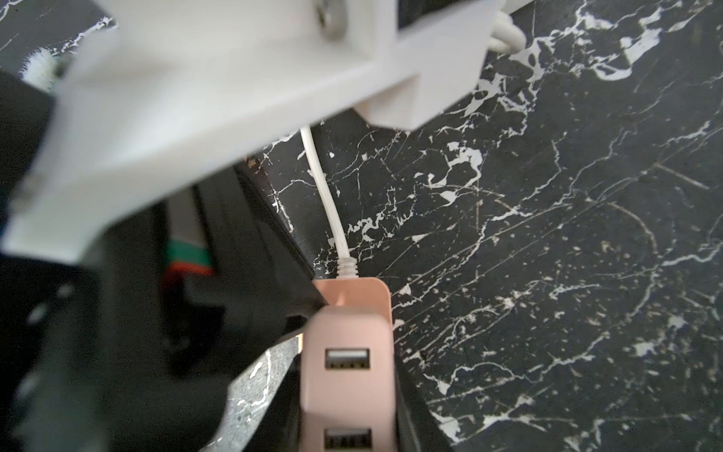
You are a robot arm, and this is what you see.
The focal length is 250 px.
the spot at (258, 394) depth from viewpoint	16 cm
the spot at (522, 199) observed depth	16 cm
measured depth of the spot at (533, 72)	18 cm
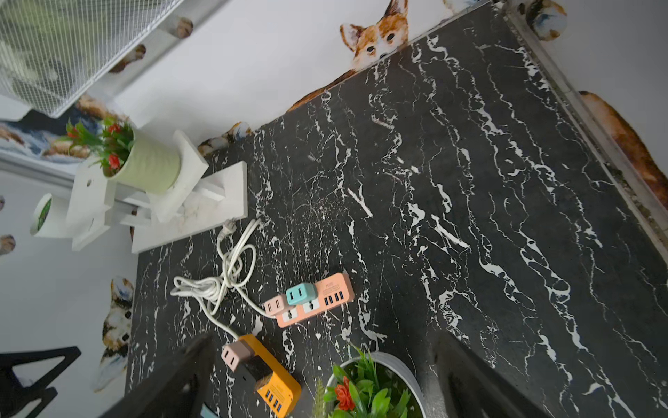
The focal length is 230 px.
the spot at (491, 111) depth from viewpoint	42 cm
the spot at (218, 76) observed depth	55 cm
measured depth of the spot at (84, 294)	68 cm
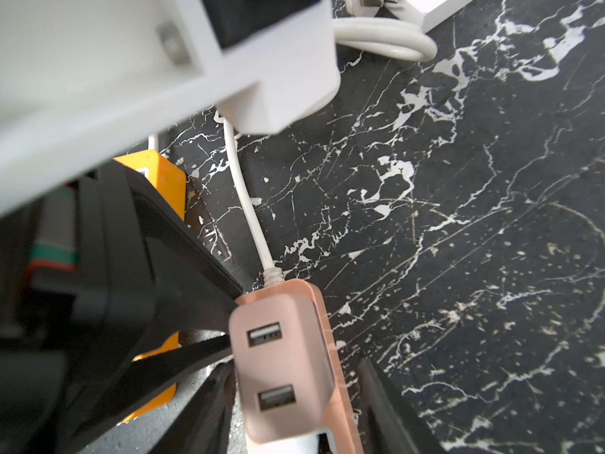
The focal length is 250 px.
the spot at (502, 353) depth from viewpoint	14 cm
the spot at (251, 382) observed depth	9 cm
measured depth of the spot at (461, 259)	15 cm
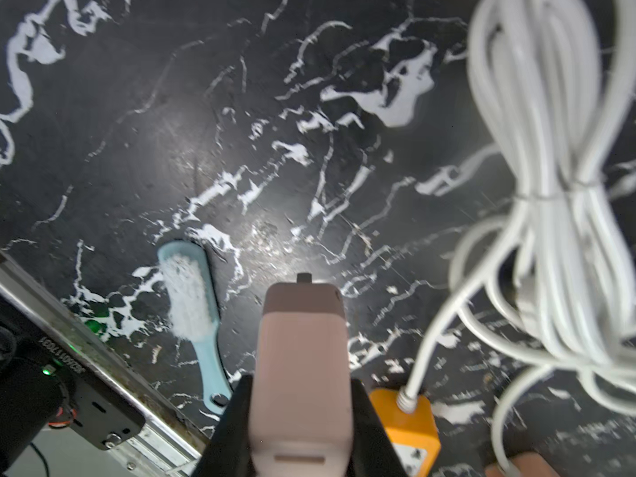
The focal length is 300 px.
the spot at (50, 192) depth from viewpoint	19 cm
the spot at (223, 214) observed depth	19 cm
measured depth of the spot at (376, 207)	18 cm
